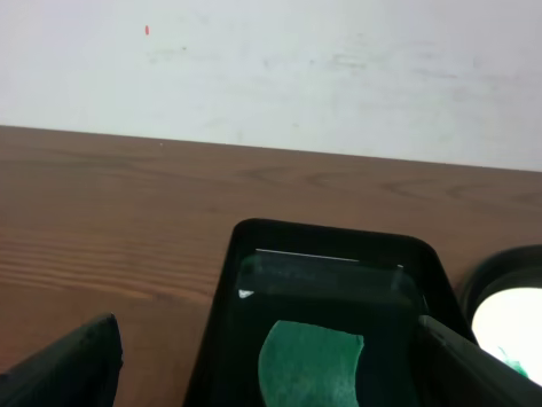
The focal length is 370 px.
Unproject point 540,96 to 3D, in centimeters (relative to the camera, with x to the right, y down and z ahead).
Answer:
(40.3, -15.9, 55.7)

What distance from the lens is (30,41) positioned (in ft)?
1.771

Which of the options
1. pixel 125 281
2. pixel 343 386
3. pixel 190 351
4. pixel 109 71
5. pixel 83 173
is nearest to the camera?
pixel 343 386

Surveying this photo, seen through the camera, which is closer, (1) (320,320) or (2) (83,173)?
(1) (320,320)

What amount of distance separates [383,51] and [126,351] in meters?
0.496

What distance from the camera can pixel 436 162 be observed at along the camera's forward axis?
61.4cm

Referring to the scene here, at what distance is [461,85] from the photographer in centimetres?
55.3

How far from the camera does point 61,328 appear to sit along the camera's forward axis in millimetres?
284

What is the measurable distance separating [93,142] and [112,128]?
4.1cm

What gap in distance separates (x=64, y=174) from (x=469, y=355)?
0.522m

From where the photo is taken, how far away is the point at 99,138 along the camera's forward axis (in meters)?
0.594

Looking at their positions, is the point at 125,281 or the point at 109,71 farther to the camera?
the point at 109,71

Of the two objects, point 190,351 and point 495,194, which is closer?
point 190,351

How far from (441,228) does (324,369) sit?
28.1cm

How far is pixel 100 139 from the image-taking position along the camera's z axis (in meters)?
0.590

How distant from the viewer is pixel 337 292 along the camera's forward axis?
0.336 m

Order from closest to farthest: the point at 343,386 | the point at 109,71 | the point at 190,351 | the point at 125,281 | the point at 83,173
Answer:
the point at 343,386 → the point at 190,351 → the point at 125,281 → the point at 83,173 → the point at 109,71

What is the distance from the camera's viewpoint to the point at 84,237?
1.248 feet

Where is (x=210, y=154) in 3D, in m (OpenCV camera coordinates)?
(-0.094, -0.076, 0.576)

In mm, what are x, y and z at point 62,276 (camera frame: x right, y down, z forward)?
(-188, 66, 330)

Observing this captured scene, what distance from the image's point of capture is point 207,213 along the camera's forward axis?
43.6 cm

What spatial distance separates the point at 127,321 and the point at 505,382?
286 mm

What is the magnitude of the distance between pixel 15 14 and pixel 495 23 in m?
0.675
